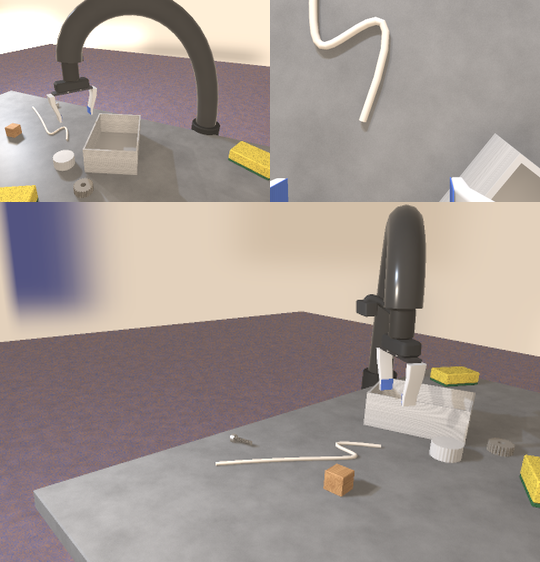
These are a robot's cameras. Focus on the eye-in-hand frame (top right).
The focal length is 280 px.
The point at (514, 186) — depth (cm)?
21.8

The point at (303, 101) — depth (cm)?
23.4

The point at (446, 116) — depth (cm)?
22.3

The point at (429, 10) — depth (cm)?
22.0

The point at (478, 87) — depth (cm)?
21.9

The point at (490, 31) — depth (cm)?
21.6

